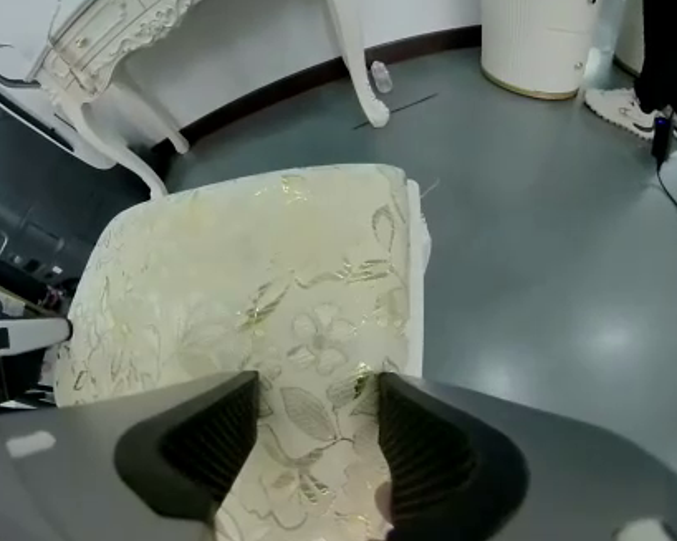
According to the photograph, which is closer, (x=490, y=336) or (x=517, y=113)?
(x=490, y=336)

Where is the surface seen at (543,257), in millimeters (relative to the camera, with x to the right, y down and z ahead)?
(460, -24, 481)

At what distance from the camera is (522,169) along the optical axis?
0.57 meters

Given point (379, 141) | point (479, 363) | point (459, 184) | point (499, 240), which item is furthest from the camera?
point (379, 141)

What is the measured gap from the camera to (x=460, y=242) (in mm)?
553

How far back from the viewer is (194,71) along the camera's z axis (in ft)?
2.67

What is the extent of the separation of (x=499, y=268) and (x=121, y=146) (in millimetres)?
1273

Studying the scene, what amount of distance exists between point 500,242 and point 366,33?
990 mm

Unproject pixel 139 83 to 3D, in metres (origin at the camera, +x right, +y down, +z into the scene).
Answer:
(-0.906, -0.862, 0.771)

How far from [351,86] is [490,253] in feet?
2.93

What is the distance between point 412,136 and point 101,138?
108.8 centimetres

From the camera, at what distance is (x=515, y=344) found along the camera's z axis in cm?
43.8

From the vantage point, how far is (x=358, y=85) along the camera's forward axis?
652mm

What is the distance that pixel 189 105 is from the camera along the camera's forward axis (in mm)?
949

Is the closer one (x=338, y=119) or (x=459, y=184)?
(x=459, y=184)

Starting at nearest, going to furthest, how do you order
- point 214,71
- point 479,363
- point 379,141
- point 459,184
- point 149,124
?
point 479,363
point 459,184
point 379,141
point 214,71
point 149,124

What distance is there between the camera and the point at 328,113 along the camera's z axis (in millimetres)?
881

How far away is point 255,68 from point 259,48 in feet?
0.30

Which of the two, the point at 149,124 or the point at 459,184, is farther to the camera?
the point at 149,124

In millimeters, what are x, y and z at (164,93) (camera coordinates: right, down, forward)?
(-811, -836, 859)

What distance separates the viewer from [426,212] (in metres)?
0.61

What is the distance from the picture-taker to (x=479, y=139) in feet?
2.12

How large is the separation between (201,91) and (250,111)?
26.0cm
